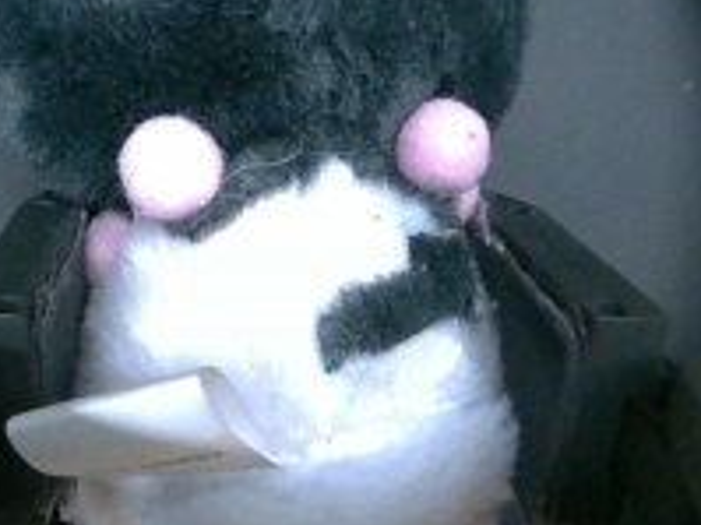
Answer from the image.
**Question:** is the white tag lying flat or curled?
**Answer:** The white tag is curled.

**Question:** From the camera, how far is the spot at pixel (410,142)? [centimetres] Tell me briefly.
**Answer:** It's roughly 7.1 cm from the lens.

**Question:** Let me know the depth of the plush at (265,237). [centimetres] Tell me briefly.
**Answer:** Depth: 6.6 cm.

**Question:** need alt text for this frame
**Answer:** Close-up of a dark and white plush toy with pink pom-poms between two dark gripper jaws.

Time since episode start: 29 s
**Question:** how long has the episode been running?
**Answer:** It has been running for 29 s.

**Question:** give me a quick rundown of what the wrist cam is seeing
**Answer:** A dark and white fuzzy plush fills most of the view, with pink pom-poms on it and a white tag sticking out at the lower left. Dark gripper jaws sit on either side of it, and the background is plain grey.

